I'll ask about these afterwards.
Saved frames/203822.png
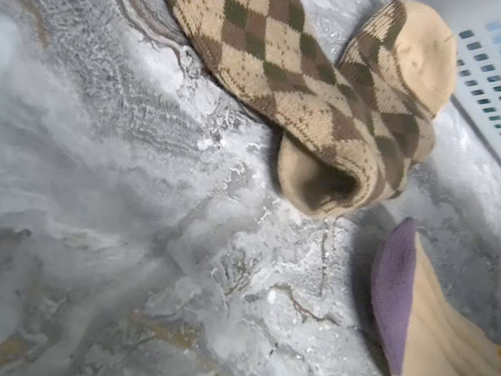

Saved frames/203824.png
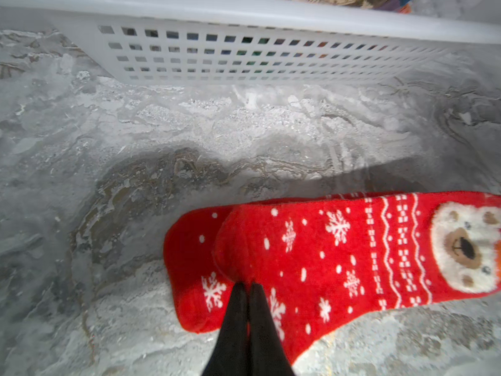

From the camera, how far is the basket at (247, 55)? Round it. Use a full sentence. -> The range from the camera to the basket at (247, 55) is 14 centimeters.
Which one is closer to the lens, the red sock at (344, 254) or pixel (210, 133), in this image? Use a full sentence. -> Comparing how far the red sock at (344, 254) and pixel (210, 133) are from the camera, the nearer is the red sock at (344, 254).
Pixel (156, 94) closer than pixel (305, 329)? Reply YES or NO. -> NO
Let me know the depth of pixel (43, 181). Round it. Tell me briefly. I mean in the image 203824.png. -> Pixel (43, 181) is at a depth of 15 centimeters.
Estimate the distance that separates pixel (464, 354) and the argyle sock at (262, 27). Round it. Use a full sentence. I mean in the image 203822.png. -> The distance of pixel (464, 354) from the argyle sock at (262, 27) is about 21 centimeters.
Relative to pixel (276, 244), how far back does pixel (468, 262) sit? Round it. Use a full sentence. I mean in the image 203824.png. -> How much farther pixel (468, 262) is than pixel (276, 244) from the camera: 4 centimeters.
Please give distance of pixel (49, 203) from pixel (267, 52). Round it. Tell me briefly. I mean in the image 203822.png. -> Pixel (49, 203) and pixel (267, 52) sit about 11 centimeters from each other.
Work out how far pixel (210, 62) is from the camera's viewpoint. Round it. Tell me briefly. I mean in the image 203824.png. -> Measured from the camera, pixel (210, 62) is 14 centimeters away.
